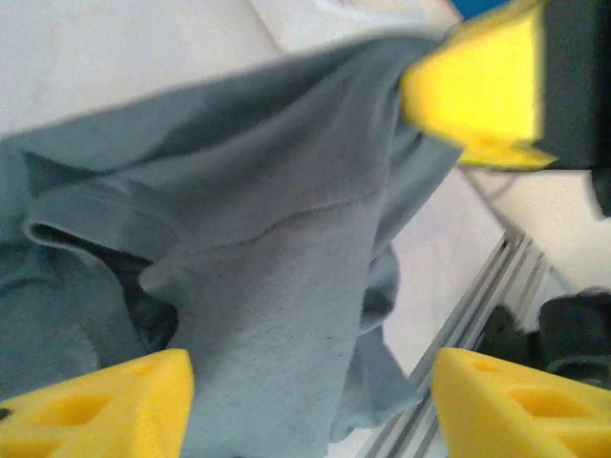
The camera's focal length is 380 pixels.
Compared with the spot at pixel [446, 108], the spot at pixel [546, 358] is farther from the lens by 24.9 cm.
Compared with the spot at pixel [515, 426], the spot at pixel [575, 185] is farther from the lens by 52.6 cm.
Compared with the spot at pixel [95, 197], the spot at pixel [154, 62] is farther from the lens by 17.7 cm.
